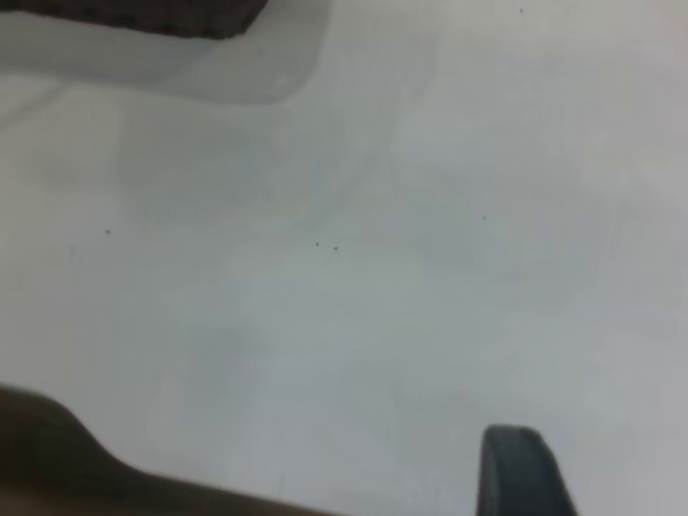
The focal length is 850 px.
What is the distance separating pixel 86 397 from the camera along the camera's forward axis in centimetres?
40.9

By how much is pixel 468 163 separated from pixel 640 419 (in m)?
0.153

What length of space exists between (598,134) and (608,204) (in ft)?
0.132

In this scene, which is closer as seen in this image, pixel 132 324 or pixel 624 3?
pixel 132 324

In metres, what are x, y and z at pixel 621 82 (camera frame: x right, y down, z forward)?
(0.149, -0.095, 0.473)

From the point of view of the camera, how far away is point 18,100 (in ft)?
1.503

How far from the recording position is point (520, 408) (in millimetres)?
415

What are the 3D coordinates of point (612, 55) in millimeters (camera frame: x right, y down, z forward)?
(146, -110, 478)

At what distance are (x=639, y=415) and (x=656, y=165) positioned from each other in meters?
0.132

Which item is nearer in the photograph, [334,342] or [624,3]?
[334,342]

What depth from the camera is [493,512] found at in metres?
0.108

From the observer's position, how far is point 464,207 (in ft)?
1.467

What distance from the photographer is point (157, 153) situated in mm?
451

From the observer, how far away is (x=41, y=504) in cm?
118.2

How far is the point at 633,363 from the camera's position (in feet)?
1.391

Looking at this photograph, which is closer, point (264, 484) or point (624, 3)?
point (264, 484)

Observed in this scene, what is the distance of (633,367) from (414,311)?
10.8 cm

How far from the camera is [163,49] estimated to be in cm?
47.1

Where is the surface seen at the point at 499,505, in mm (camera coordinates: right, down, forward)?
(19, 30, 103)

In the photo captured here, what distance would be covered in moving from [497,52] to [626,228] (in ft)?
0.389

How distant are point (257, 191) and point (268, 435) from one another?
12.6 centimetres
